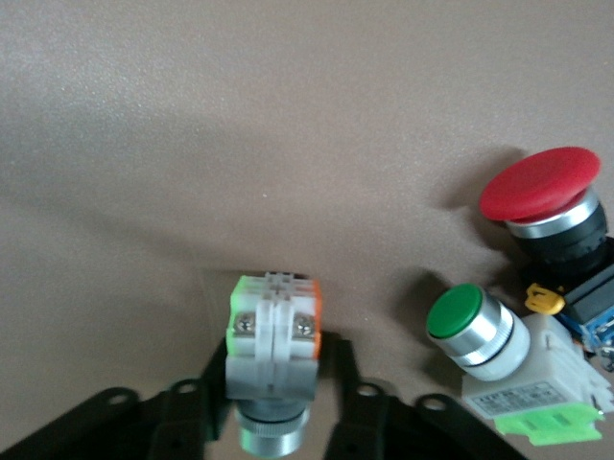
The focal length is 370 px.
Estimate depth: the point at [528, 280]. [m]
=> 0.148
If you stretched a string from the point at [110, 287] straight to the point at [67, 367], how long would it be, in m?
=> 0.040
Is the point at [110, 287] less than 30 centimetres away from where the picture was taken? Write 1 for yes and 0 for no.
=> 1
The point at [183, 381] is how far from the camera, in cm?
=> 12.3
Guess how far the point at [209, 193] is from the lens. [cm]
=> 14.4
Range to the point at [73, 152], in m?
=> 0.139
